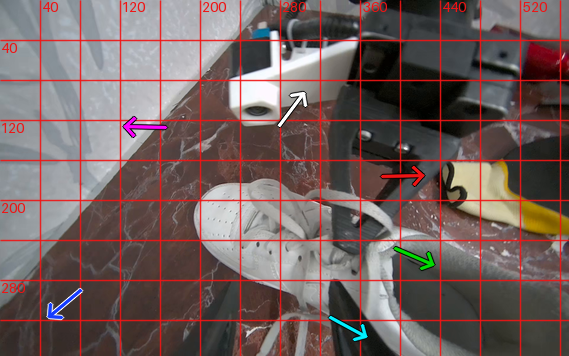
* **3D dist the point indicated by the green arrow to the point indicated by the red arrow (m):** 0.084
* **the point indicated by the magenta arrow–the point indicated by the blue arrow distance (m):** 0.255
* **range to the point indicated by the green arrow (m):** 0.150
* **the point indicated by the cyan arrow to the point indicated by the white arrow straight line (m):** 0.128
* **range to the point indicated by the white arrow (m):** 0.140
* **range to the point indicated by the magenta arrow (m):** 0.342
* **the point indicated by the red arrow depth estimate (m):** 0.107
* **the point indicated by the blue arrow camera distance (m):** 0.221
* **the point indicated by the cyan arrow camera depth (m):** 0.061
